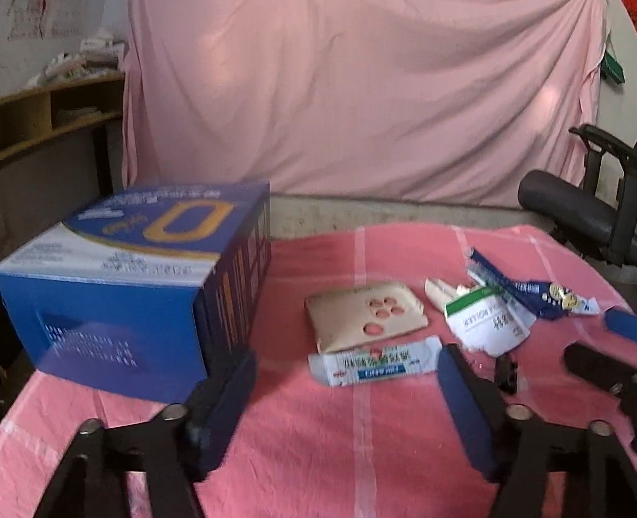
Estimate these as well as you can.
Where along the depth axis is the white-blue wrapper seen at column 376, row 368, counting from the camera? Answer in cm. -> ~16.3 centimetres
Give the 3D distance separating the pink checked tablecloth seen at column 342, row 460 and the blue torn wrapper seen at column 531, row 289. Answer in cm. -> ~21.8 centimetres
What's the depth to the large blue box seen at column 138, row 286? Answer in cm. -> ~10.2 centimetres
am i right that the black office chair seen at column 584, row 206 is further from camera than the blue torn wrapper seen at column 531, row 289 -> yep
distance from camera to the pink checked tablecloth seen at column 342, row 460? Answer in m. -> ~0.120 metres
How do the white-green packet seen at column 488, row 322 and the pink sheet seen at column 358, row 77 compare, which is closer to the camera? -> the white-green packet
